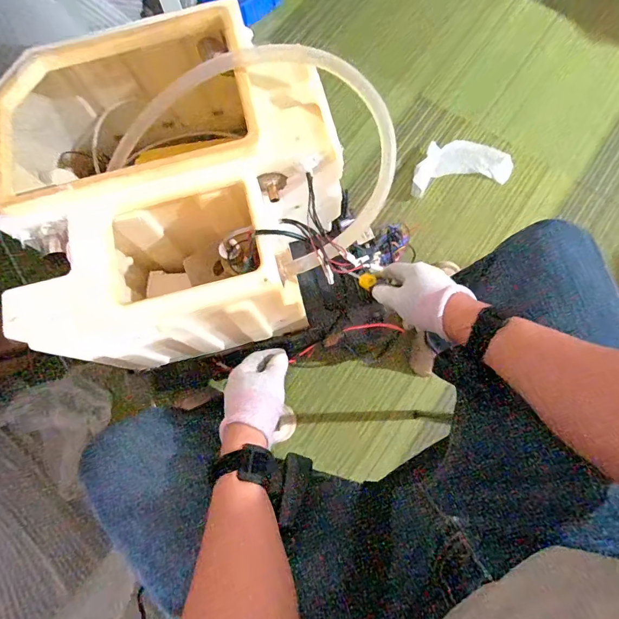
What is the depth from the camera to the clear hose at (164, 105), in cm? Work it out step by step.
Opposite edges: (158, 94), (372, 224)
Physical size across the view ≈ 29.0 cm
Size in pixels = √((372 − 158)² + (224 − 94)²) = 250 px
Focal length ≈ 390 px
Distance = focal length × physical size ÷ size in pixels = 390 × 29.0 ÷ 250 = 45.2 cm
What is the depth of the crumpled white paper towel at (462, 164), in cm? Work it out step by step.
Opposite edges: (412, 180), (514, 164)
Physical size across the view ≈ 27.5 cm
Size in pixels = √((514 − 412)² + (180 − 164)²) = 103 px
Distance = focal length × physical size ÷ size in pixels = 390 × 27.5 ÷ 103 = 104.1 cm
